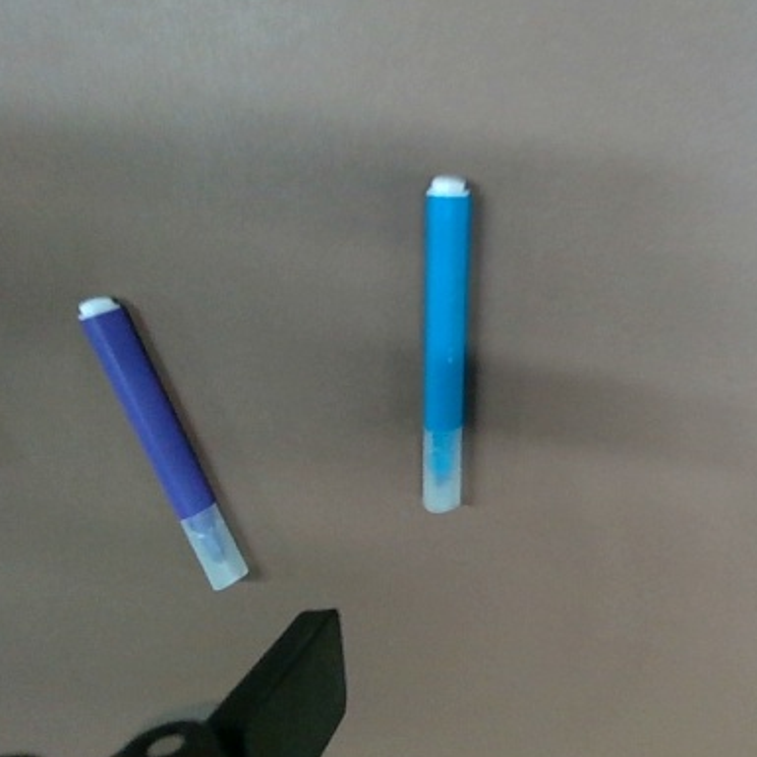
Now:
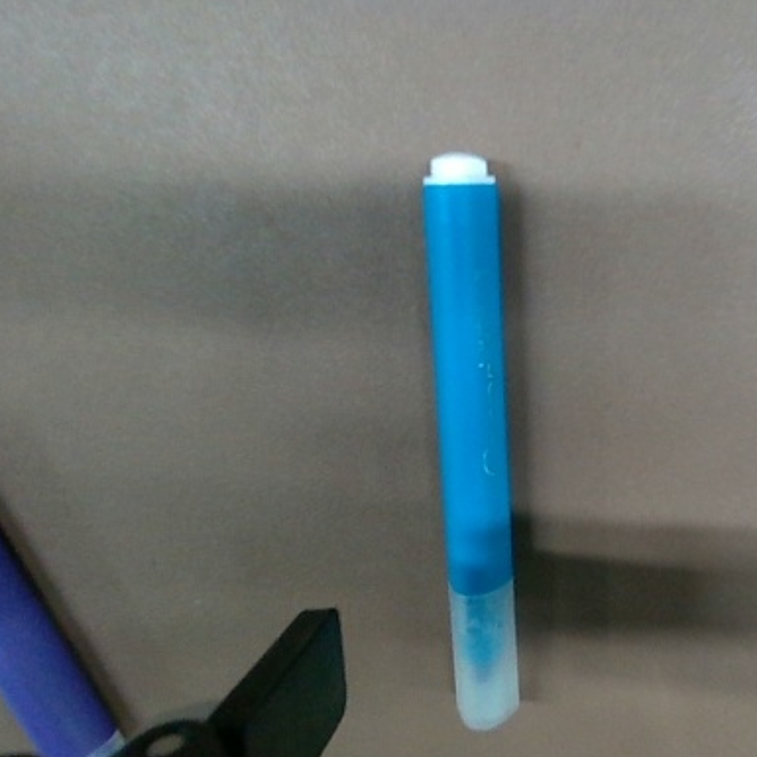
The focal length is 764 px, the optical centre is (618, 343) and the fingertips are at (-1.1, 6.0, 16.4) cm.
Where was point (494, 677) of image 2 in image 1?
[447, 481]
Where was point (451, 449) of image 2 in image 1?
[433, 342]
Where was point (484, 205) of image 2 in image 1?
[462, 209]
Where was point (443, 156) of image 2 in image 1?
[438, 177]
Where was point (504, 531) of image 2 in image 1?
[460, 387]
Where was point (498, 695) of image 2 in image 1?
[448, 492]
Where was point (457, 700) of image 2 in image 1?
[422, 495]
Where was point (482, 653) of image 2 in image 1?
[440, 467]
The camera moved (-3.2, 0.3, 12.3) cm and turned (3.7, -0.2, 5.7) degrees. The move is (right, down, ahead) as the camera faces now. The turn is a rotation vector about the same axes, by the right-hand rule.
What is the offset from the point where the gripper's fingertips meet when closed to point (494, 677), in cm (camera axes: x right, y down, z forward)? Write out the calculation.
Match in image 1: (447, 481)
Lens distortion: small
Corrected for the turn = (447, 481) rotated by (-3.7, 0.2, -5.7) degrees = (465, 549)
Disparity in y = 549 - 677 = -128 px
Pixels from centre = 549 - 343 = 206 px
Depth = (focal length * move down - pixels from centre * move ahead) / disparity = (764 * 0.3 - 206 * 12.3) / (-128) = (229.2 - 2533.8) / (-128) = -2304.6 / (-128) = 18.0 cm
Right of the camera = (x - centre x) * depth / focal length = (494 - 618) * 18.0 / 764 = -2.9 cm
Down from the camera = (y - centre y) * depth / focal length = (677 - 343) * 18.0 / 764 = 7.9 cm
From the fingertips = (right, down, depth) - fingertips = (-2.9, 7.9, 18.0) - (-1.1, 6.0, 16.4) = (-1.8, 1.9, 1.6) cm
Between the fingers? no
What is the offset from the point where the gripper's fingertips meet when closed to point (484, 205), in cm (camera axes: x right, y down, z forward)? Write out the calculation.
Match in image 1: (462, 209)
Lens distortion: small
Corrected for the turn = (462, 209) rotated by (-3.7, 0.2, -5.7) degrees = (456, 275)
Disparity in y = 275 - 205 = 70 px
Pixels from centre = 275 - 343 = -68 px
Depth = (focal length * move down - pixels from centre * move ahead) / disparity = (764 * 0.3 - (-68) * 12.3) / 70 = (229.2 - (-836.4)) / 70 = 1065.6 / 70 = 15.2 cm
Right of the camera = (x - centre x) * depth / focal length = (484 - 618) * 15.2 / 764 = -2.7 cm
Down from the camera = (y - centre y) * depth / focal length = (205 - 343) * 15.2 / 764 = -2.7 cm
From the fingertips = (right, down, depth) - fingertips = (-2.7, -2.7, 15.2) - (-1.1, 6.0, 16.4) = (-1.6, -8.7, -1.2) cm
Between the fingers? no
